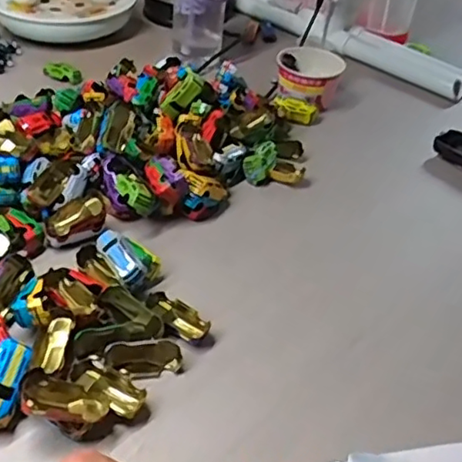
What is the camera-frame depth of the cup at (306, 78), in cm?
86.9
